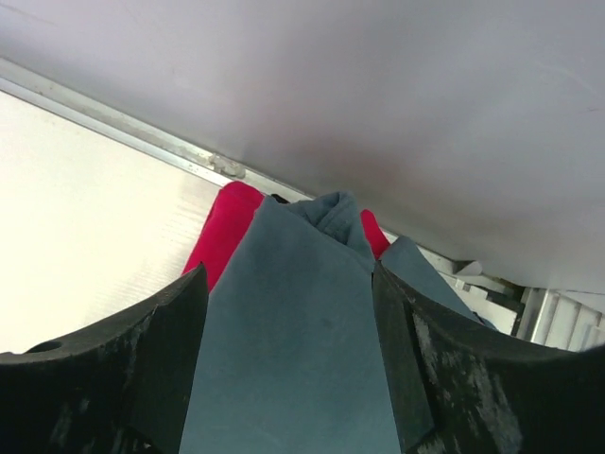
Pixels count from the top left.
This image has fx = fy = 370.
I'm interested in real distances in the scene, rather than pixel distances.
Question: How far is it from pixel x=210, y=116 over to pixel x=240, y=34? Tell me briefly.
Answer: About 11.7 centimeters apart.

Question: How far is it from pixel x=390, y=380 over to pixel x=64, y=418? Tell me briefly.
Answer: About 9.3 centimeters apart.

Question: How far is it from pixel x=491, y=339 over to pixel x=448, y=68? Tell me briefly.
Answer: About 9.1 centimeters apart.

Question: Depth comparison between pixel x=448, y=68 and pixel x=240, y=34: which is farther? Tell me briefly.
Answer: That's pixel x=240, y=34.

